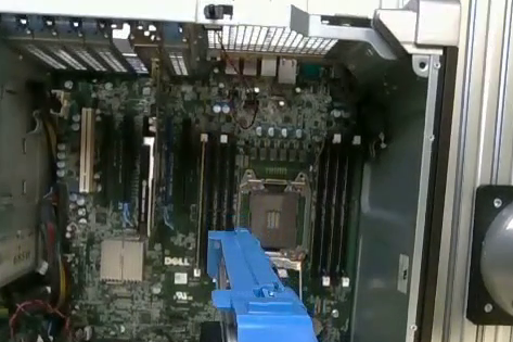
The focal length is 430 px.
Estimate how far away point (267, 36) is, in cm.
33.3
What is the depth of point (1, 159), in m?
0.354
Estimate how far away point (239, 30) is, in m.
0.320
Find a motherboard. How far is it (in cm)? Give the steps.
Position in the image: (167, 161)
Edges: (65, 217), (356, 209)
Size in pixels = sqrt((356 - 65)^2 + (217 - 209)^2) = 291 px
Physical size ≈ 31.1 cm
Depth = focal length * physical size / size in pixels = 430 * 31.1 / 291 = 46.0 cm
